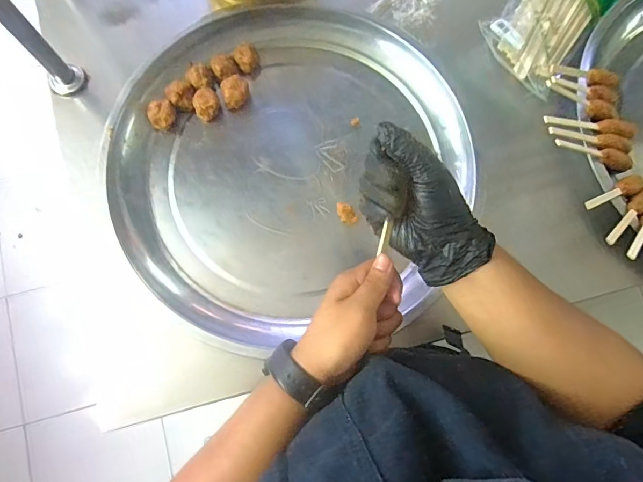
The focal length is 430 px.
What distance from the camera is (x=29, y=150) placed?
4.768ft

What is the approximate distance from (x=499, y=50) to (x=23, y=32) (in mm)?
629

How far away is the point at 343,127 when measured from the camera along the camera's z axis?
60.9 centimetres

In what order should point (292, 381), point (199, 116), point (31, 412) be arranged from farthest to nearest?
point (31, 412)
point (199, 116)
point (292, 381)

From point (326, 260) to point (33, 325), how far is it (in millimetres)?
1306

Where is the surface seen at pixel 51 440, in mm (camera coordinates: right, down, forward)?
(-861, 638, 1354)

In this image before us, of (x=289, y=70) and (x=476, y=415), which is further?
(x=289, y=70)

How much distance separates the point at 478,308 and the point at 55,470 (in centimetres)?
154.0

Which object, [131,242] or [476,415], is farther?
[131,242]

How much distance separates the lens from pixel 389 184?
33.6 cm

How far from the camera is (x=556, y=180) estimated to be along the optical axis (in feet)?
2.01

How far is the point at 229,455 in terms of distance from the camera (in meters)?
0.33

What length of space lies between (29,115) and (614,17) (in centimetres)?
161.4

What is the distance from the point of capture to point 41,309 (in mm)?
1429

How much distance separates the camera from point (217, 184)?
581 mm

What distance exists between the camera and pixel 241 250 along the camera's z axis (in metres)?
0.56

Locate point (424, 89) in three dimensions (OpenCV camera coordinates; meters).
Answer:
(0.142, -0.208, 0.597)

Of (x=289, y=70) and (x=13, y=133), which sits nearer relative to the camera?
(x=289, y=70)

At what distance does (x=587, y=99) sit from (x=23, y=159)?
1.61 metres

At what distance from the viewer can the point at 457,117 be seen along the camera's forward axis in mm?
579

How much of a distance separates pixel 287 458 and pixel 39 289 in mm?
1465

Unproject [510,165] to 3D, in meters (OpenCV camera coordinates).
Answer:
(0.271, -0.109, 0.620)

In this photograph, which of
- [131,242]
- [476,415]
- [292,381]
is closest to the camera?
[476,415]
